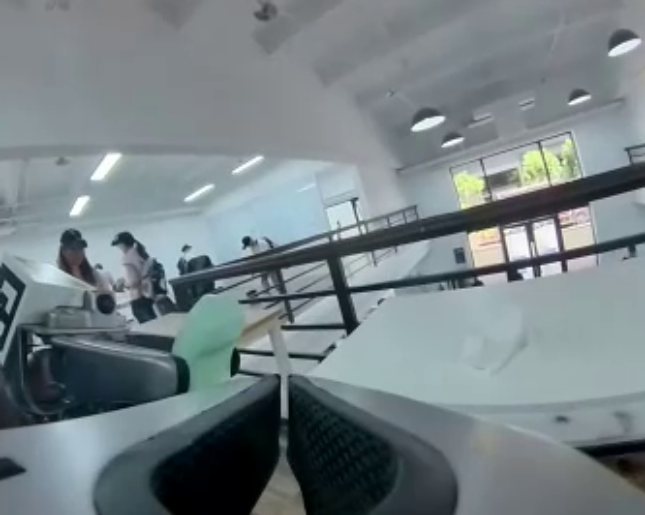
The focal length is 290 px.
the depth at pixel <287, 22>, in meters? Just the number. 3.27
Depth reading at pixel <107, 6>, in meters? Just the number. 1.78
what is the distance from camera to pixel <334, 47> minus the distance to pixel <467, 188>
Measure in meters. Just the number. -2.72
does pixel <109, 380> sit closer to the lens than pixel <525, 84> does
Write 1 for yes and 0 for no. 1
